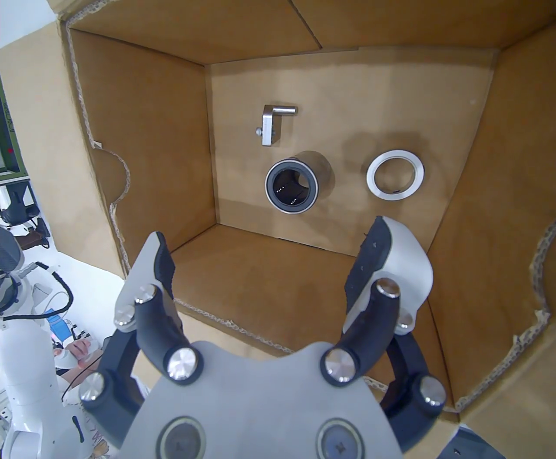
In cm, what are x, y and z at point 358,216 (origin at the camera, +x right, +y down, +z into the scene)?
(10.2, -0.5, 23.9)

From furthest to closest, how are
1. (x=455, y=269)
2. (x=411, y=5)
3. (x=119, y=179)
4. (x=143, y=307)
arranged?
(x=119, y=179), (x=455, y=269), (x=411, y=5), (x=143, y=307)

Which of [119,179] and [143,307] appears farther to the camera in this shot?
[119,179]

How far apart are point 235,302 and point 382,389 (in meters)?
0.132

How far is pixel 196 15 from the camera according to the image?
0.423ft

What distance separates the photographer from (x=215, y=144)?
0.281 meters

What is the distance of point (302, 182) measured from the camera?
0.247 metres

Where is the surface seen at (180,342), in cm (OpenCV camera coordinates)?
(-2.8, 3.8, 6.2)

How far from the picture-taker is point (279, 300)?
0.651 ft

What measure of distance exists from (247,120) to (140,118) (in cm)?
11.5

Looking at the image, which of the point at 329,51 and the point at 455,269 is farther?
the point at 329,51

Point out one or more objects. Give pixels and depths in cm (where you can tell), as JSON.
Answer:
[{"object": "small bracket", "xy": [267, 126], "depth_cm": 21.8}, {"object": "metal tube", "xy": [292, 187], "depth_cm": 22.8}, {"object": "ring", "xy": [395, 174]}]

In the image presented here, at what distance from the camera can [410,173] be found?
198 mm

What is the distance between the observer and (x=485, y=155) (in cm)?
14.6

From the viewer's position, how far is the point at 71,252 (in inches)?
9.20

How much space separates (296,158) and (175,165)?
0.146 meters

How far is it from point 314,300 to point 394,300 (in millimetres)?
140

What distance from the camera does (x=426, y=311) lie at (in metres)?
0.180
